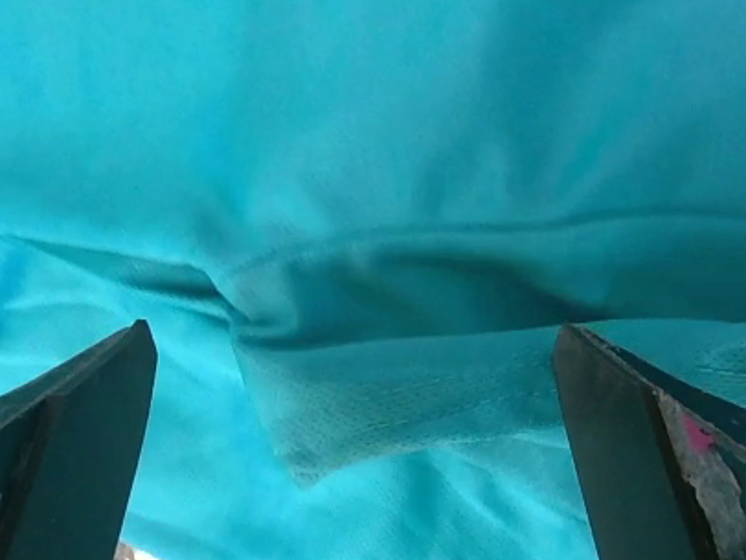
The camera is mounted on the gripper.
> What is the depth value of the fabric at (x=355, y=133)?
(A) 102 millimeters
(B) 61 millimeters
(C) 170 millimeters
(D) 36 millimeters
C
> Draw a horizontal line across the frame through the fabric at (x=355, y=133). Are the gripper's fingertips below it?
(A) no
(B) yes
B
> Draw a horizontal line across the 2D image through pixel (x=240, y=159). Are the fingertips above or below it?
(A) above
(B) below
B
